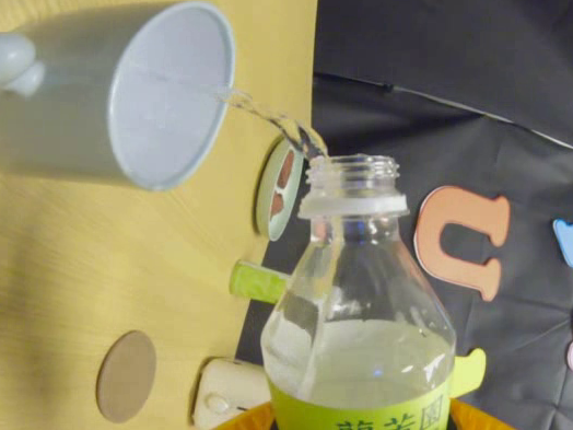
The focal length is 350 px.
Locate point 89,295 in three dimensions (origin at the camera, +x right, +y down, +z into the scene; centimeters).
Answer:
(-18.5, 7.4, 27.6)

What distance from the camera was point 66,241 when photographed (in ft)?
0.801

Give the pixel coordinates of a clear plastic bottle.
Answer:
(358, 349)

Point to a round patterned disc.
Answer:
(276, 187)

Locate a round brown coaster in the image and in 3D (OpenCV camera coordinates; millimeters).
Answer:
(126, 375), at (-186, 185, 315)

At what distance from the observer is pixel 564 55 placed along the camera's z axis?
659 mm

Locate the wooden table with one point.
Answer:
[19,294]

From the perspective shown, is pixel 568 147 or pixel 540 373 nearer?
pixel 540 373

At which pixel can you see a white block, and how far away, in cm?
[229, 393], 43.8 cm

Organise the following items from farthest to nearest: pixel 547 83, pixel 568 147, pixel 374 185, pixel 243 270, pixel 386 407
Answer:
1. pixel 568 147
2. pixel 547 83
3. pixel 243 270
4. pixel 374 185
5. pixel 386 407

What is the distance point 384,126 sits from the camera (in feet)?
3.109

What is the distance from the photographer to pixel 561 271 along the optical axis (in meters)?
0.799

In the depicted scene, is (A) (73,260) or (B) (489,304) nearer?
(A) (73,260)

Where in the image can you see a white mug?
(106, 92)

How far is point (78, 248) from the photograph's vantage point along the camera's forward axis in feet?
0.856

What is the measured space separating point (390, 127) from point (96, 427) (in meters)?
0.996

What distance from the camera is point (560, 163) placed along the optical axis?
0.912m

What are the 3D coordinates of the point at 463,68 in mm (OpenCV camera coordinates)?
(463, -500, 830)

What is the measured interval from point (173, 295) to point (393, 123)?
2.631 ft

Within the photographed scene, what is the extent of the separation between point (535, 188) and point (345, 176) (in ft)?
3.551

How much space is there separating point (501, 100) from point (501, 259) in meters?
0.563

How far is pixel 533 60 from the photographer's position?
28.30 inches

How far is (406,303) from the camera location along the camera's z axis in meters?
0.093
